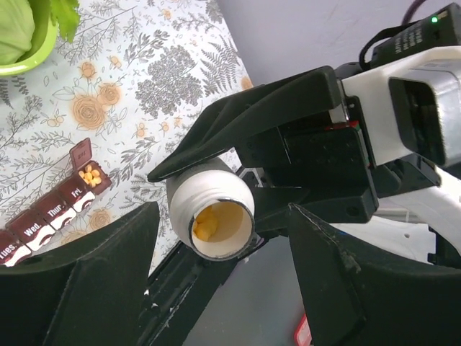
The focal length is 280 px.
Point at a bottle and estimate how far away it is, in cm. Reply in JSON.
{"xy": [210, 183], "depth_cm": 15.2}
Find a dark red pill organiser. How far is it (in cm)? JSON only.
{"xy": [31, 230], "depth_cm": 29.0}
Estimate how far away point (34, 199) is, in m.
0.313
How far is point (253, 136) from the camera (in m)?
0.209
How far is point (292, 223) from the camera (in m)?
0.136
